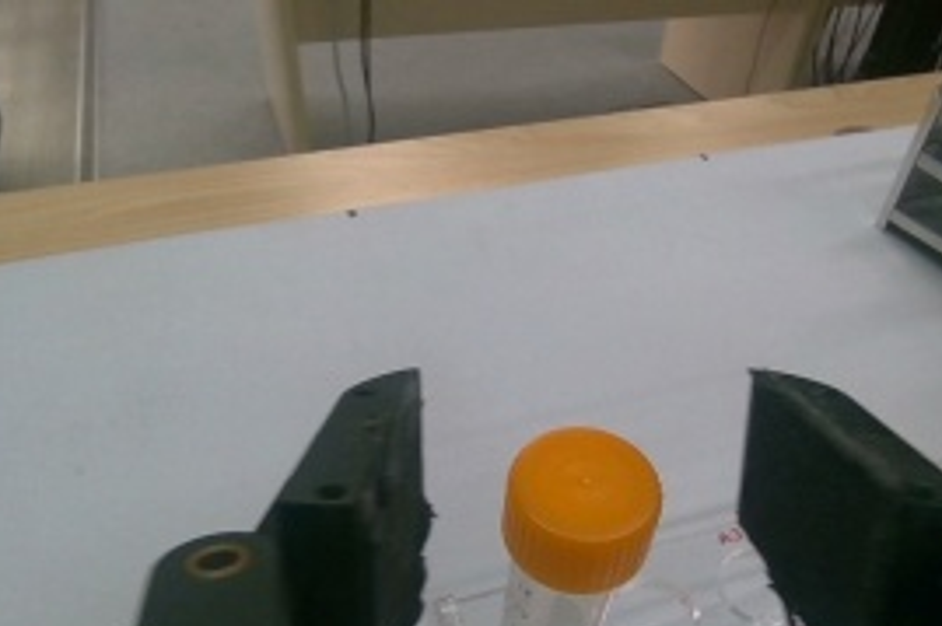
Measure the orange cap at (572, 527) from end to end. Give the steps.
True size ≈ 2.2 cm
Edges: (554, 585), (604, 432)
Size in pixels = sqrt((604 - 554)^2 + (585 - 432)^2) = 161 px
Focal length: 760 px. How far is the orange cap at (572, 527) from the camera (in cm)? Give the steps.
Depth = focal length * true size / size in pixels = 760 * 2.2 / 161 = 10.4 cm
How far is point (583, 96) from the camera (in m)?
2.146
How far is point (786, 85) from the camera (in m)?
1.771
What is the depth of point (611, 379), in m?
0.295
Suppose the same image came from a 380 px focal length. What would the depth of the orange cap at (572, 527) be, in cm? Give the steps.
Depth = focal length * true size / size in pixels = 380 * 2.2 / 161 = 5.2 cm
